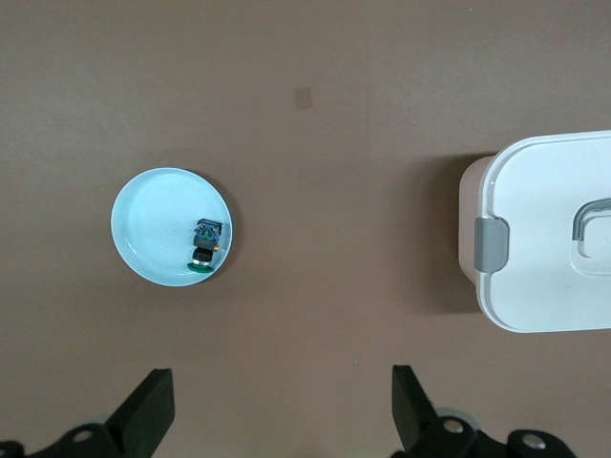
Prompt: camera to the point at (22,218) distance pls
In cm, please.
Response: 57.8

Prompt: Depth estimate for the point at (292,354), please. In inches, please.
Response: 24.4

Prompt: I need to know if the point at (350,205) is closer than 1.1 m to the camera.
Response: yes

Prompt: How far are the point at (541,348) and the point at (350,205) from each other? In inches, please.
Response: 16.0

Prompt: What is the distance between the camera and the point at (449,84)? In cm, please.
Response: 53.1

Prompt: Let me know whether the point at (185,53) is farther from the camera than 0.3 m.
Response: yes

